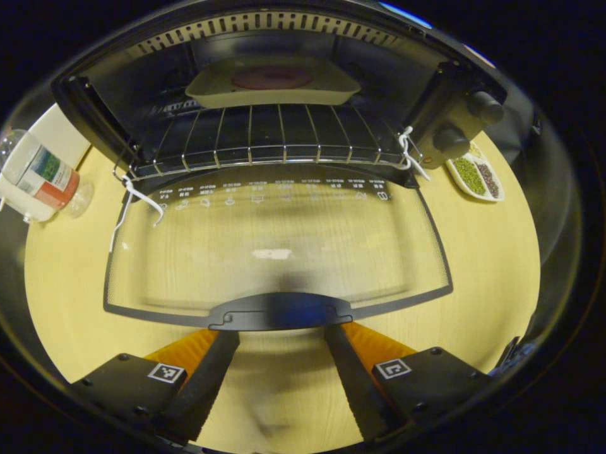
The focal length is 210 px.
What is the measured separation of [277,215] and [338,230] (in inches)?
2.10

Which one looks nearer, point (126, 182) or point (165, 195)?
point (126, 182)

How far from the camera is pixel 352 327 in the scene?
116mm

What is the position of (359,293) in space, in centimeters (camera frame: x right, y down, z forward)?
(4.8, 6.1, 15.2)

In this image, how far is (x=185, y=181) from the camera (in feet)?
0.56

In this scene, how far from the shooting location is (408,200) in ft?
0.64

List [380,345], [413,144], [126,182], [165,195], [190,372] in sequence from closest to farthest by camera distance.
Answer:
[190,372], [380,345], [126,182], [413,144], [165,195]

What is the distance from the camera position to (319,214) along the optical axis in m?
0.17

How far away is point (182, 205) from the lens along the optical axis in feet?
0.53

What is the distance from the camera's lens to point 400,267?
6.52 inches

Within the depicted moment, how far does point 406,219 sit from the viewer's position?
7.28 inches

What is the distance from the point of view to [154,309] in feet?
0.41

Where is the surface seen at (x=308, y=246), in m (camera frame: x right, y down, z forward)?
(0.005, 0.018, 0.163)

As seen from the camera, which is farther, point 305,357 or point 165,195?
point 165,195

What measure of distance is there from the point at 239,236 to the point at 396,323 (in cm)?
16.2

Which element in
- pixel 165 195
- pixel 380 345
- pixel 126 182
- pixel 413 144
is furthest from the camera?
pixel 165 195

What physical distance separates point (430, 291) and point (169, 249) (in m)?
0.25

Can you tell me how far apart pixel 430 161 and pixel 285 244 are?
6.79 inches

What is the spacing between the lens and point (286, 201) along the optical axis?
175 mm

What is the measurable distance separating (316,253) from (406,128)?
0.463ft

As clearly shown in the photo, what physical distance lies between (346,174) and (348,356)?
0.18 meters

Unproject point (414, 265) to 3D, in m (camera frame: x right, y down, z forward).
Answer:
(0.107, 0.040, 0.168)

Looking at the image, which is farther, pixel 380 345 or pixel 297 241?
pixel 297 241
